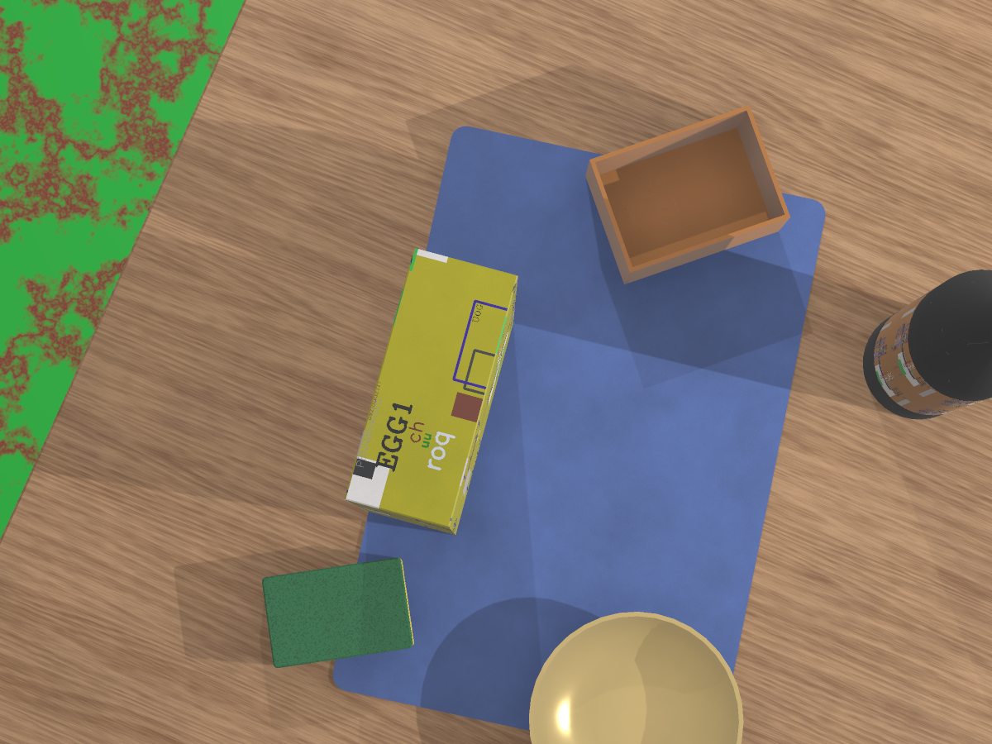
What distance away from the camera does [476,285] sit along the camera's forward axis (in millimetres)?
1167

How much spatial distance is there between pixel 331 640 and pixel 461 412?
0.847 feet

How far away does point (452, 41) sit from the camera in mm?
1413

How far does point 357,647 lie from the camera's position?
134.5 centimetres

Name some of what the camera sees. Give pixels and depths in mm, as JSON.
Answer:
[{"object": "box", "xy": [434, 392], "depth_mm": 1160}, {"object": "bin", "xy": [687, 194], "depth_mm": 1398}]

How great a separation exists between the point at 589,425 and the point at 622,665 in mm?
164

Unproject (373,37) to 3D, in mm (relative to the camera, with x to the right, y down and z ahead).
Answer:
(-86, -233, 1413)

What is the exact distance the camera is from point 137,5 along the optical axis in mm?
2110

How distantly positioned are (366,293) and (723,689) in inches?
14.22

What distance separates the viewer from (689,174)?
1.400m

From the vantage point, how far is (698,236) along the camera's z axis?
139.5 centimetres

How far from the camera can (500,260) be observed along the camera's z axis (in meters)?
1.396

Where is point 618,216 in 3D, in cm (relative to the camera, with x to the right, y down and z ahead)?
(8.5, -10.7, 139.7)

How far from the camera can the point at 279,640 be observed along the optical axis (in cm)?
134.5

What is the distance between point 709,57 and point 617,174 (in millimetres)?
107
